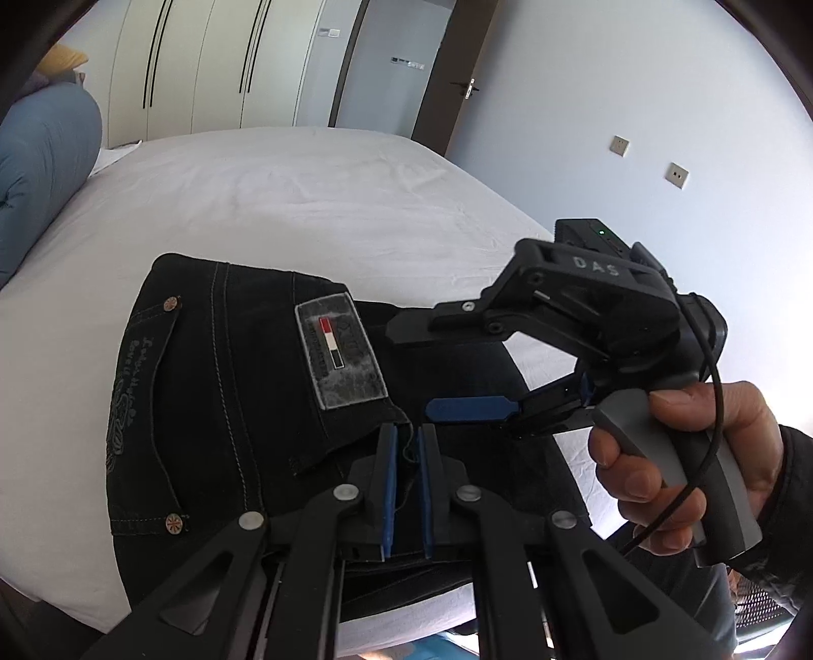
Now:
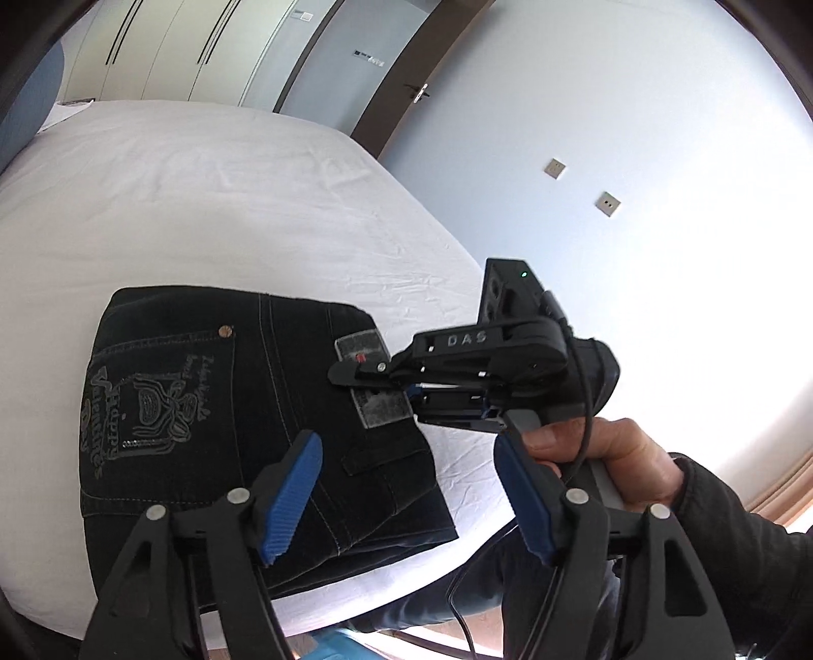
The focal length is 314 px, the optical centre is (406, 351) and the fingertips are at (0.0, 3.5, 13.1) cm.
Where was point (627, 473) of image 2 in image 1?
[750, 444]
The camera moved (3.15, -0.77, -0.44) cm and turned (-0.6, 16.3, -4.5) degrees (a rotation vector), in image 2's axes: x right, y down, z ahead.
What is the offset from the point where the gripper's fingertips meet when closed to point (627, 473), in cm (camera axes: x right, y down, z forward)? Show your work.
Same point in image 1: (750, 444)
Lens distortion: too large to triangulate
Depth ≈ 11.7 cm
Right of the camera ≈ 10.9 cm
Down from the camera ≈ 6.0 cm
From the fingertips = (right, down, depth) - fingertips = (10.9, 6.0, 11.7) - (0.0, 3.5, 13.1) = (10.9, 2.5, -1.4) cm
Between the fingers? no
